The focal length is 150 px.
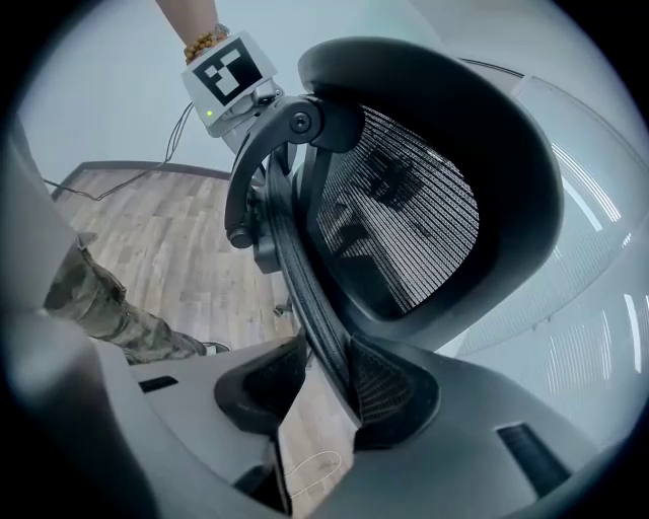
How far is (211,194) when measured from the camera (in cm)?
119.9

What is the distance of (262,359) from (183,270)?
1.102m

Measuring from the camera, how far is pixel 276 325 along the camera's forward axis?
2.923 feet

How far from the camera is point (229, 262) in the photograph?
96.0cm

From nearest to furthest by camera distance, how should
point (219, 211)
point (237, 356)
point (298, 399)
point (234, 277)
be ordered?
point (237, 356) → point (298, 399) → point (234, 277) → point (219, 211)

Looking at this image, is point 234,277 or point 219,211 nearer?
point 234,277

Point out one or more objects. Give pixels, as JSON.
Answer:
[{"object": "mesh", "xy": [406, 223]}]

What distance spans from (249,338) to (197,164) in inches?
69.75

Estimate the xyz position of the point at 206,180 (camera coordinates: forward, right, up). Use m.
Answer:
(1.257, -1.248, 0.809)

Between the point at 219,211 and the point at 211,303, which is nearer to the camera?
the point at 211,303

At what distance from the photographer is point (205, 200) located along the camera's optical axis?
3.684 feet

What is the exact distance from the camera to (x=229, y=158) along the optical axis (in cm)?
132.6

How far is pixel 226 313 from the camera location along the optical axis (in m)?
0.772

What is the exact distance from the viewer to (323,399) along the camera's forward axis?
0.730 metres

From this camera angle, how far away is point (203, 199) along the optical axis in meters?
1.116

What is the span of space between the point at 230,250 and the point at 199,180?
97.8 cm

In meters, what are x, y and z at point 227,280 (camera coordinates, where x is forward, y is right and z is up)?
(0.885, -0.634, -0.141)

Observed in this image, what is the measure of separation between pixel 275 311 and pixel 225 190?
131.9cm
